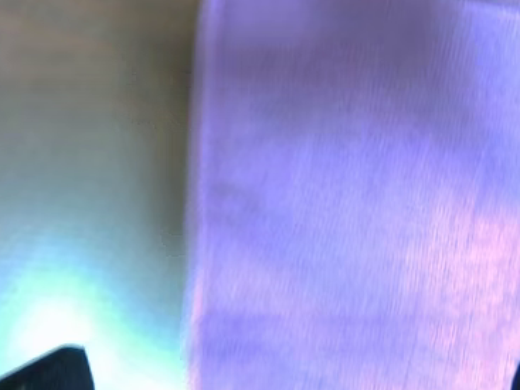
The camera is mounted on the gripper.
Side offset from my fingertips to the purple cloth near (468, 204)?
Right by 7.6cm
Checking: how far is the purple cloth near (468, 204) from my camera right now?
About 20.1cm
